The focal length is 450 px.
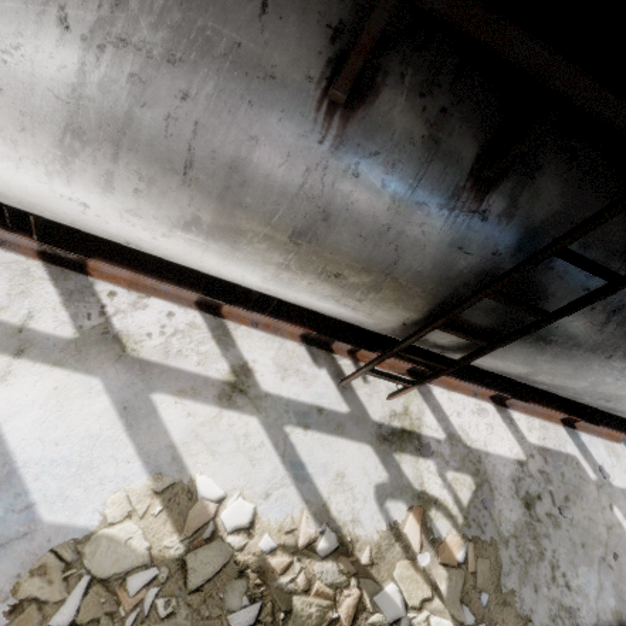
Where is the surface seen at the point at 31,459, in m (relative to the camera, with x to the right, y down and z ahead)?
(-2.20, 1.14, 3.99)

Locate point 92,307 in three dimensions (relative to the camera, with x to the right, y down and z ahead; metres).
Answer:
(-2.06, -0.08, 4.61)

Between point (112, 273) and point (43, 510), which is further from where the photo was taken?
point (112, 273)

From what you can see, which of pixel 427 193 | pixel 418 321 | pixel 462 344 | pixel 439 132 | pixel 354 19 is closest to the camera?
pixel 354 19

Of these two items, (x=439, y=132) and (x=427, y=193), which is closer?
(x=439, y=132)

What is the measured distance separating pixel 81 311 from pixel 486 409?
479cm

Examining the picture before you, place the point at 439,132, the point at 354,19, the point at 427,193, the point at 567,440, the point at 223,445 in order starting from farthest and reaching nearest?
the point at 567,440 > the point at 223,445 > the point at 427,193 > the point at 439,132 > the point at 354,19

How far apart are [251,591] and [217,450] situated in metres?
1.19

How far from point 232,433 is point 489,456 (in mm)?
3207

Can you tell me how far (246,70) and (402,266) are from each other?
5.13 feet

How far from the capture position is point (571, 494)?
5852 mm

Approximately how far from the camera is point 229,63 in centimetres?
235

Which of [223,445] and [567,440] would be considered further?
[567,440]

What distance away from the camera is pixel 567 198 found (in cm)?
284

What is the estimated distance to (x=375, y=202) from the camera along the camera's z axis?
279 centimetres

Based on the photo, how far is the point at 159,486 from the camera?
421cm

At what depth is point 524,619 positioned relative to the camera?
4.92 m

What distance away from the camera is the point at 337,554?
4487 mm

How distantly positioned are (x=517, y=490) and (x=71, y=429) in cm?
494

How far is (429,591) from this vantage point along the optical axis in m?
4.53

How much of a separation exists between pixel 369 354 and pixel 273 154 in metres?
3.26

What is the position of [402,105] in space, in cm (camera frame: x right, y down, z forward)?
(52, -120, 251)

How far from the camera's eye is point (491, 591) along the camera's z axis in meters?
4.92
